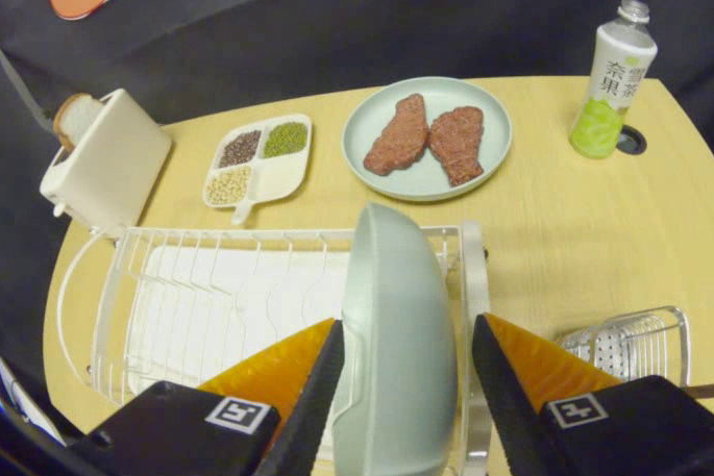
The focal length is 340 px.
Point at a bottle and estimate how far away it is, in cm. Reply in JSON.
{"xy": [628, 49], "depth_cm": 23.2}
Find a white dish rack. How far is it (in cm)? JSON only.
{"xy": [211, 291], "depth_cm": 32.8}
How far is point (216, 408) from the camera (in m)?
0.057
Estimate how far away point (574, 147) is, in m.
0.399
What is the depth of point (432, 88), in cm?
48.7
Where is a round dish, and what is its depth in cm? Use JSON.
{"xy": [419, 184], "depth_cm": 40.1}
